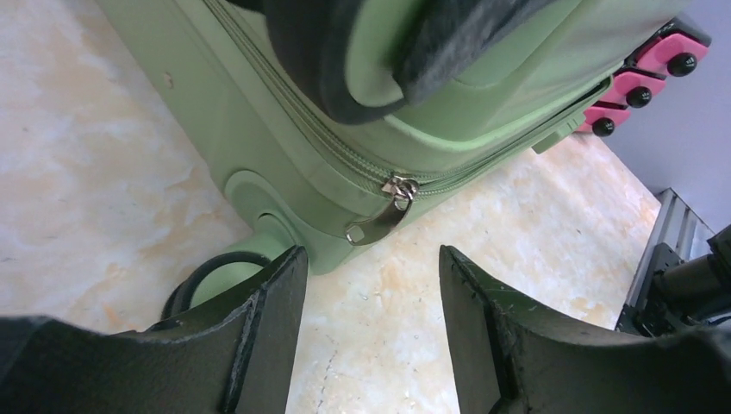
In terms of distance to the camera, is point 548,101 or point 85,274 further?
point 548,101

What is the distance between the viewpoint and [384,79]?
0.210 ft

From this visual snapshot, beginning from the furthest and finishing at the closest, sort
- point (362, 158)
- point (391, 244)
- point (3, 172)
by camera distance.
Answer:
point (391, 244) > point (3, 172) > point (362, 158)

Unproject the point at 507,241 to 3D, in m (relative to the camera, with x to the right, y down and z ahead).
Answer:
(0.133, 0.034, 0.365)

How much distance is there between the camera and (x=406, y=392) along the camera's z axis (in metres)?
0.236

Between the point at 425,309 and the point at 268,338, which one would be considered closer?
the point at 268,338

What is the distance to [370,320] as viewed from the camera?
0.821 ft

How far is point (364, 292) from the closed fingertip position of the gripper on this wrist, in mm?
118

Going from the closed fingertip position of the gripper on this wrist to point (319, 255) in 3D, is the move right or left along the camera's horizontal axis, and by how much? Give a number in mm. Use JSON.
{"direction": "left", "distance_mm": 28}

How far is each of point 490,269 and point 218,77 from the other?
26.4 centimetres

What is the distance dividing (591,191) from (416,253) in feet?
1.140

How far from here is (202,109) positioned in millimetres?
218

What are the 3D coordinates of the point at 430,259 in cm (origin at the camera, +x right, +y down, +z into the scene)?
(4.8, 4.3, 30.5)

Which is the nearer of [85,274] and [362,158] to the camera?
[362,158]

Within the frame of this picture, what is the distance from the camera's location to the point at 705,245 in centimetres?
60.0

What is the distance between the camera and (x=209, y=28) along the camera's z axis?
168mm

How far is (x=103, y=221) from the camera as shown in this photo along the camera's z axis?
0.205m

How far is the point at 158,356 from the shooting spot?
0.156 feet

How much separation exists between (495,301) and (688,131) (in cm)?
74.9

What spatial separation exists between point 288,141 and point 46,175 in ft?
0.494

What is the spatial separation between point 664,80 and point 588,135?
0.124 m

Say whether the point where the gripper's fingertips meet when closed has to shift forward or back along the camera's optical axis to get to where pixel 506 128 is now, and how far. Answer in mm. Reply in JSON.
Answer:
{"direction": "forward", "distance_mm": 24}

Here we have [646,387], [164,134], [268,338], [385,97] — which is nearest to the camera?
[646,387]

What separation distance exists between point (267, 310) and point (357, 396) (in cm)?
15.3

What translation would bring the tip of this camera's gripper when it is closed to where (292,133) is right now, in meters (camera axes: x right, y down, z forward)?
(-0.033, -0.050, 0.006)

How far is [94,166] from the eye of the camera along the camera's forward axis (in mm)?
217

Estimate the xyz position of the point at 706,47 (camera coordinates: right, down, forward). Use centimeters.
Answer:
(46.8, -22.4, 51.6)
